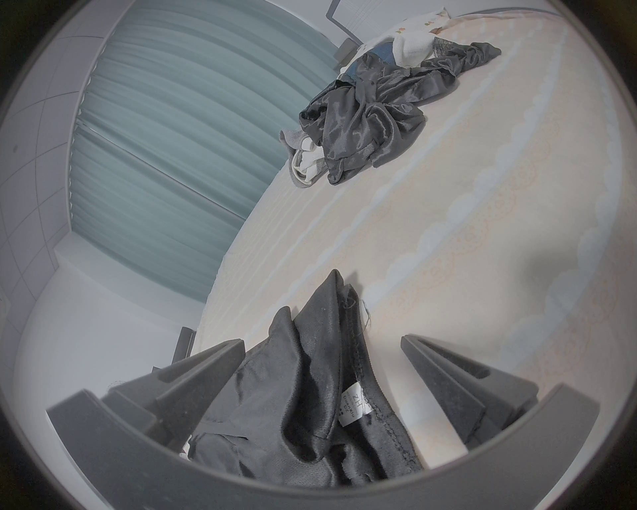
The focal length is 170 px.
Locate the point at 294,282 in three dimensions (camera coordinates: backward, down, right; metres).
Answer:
(-0.217, 0.033, -0.030)

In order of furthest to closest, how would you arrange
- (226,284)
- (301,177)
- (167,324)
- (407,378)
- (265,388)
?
(167,324) > (226,284) > (301,177) > (265,388) > (407,378)

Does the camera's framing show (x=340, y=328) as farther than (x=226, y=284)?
No

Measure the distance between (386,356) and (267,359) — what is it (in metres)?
0.12

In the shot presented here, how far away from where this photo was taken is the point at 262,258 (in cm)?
38.9

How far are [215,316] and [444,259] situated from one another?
0.73 m

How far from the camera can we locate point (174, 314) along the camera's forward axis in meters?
1.84

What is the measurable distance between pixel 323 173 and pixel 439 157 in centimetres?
23.7

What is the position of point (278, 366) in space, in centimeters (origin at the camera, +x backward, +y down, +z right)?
(-13.9, 10.0, -3.7)

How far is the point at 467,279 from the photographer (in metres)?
0.07

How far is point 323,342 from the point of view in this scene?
11.4 cm

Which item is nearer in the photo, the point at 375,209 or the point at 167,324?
the point at 375,209

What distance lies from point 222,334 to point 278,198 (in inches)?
18.41

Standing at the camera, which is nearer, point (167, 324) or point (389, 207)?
point (389, 207)

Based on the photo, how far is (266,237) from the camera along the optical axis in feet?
1.46

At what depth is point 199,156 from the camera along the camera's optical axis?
3.777 ft

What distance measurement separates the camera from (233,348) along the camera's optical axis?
76mm

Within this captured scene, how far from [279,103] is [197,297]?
96.03 inches

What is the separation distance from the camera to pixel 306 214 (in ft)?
0.97

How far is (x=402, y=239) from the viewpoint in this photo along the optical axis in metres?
0.12

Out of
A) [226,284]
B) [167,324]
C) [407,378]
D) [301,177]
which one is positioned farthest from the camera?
[167,324]

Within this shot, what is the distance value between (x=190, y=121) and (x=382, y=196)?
1.70 metres

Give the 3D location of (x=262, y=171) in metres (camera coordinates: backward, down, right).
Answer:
(-1.357, -0.731, -0.483)
